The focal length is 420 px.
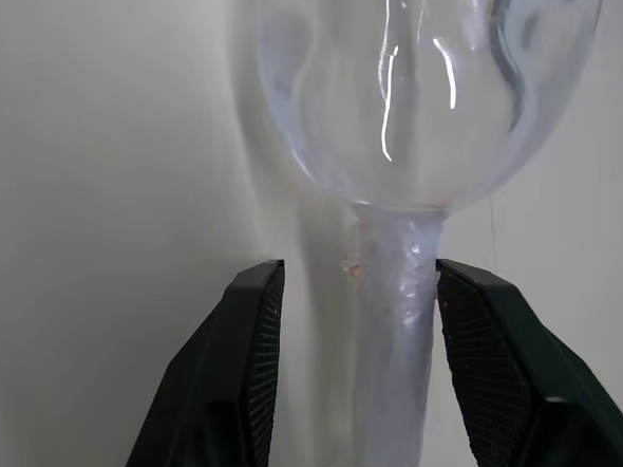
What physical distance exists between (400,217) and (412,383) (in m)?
0.037

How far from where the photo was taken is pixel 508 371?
0.211 ft

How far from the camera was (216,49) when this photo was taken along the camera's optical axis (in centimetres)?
10.3

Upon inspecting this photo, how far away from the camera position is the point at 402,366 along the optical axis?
0.299 ft

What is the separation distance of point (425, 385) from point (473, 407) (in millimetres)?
19

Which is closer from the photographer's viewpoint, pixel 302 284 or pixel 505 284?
pixel 505 284

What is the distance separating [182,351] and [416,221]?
5.3 centimetres

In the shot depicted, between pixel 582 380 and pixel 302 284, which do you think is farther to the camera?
pixel 302 284

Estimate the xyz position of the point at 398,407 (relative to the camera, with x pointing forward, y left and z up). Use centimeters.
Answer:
(9.2, -1.9, -3.9)

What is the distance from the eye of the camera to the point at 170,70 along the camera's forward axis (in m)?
0.098

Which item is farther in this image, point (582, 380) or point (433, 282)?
point (433, 282)

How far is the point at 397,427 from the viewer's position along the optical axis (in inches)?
3.67

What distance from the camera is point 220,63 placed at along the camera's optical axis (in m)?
0.104

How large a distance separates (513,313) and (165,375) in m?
0.057

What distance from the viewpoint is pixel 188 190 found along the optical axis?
10.3 cm

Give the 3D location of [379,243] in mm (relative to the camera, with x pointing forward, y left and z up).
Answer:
(90, -15, -2)

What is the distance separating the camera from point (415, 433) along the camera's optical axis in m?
0.095

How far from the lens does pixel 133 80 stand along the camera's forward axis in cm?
9.4

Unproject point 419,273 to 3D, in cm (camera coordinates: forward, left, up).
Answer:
(8.9, -2.3, -0.8)

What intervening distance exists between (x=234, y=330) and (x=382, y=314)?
0.036m
